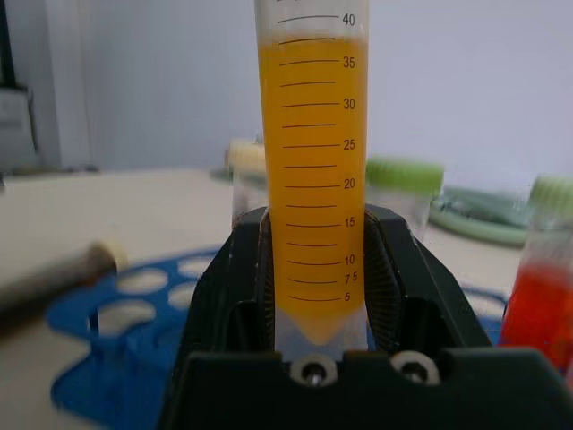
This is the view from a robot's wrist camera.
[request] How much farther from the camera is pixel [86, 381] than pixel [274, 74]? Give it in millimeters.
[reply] Estimated 81 mm.
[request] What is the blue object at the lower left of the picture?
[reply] A rack with round holes
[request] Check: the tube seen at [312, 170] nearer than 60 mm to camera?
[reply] Nope.
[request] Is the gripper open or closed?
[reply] Closed around a tube
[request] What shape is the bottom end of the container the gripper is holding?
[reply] Cone-shaped
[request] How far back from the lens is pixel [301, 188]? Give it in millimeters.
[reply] 85 mm from the camera.
